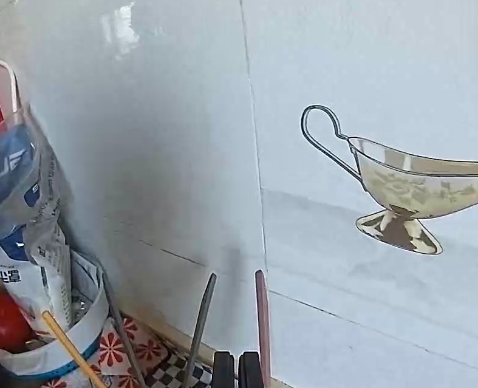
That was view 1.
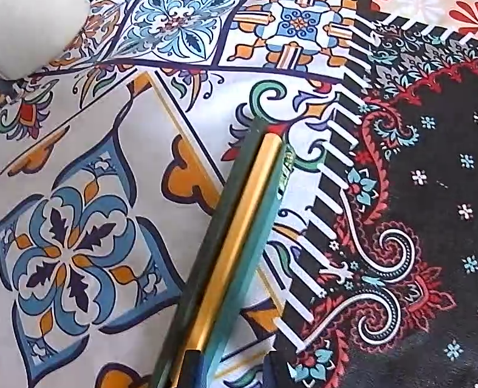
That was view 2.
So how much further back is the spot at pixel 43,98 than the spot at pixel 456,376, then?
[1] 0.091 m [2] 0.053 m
[1]
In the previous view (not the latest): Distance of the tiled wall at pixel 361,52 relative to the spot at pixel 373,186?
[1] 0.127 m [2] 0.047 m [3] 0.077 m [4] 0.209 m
[3]
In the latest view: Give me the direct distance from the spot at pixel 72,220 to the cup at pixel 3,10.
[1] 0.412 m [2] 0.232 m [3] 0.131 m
[3]
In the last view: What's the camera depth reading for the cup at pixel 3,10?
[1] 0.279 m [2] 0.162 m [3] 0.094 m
[2]
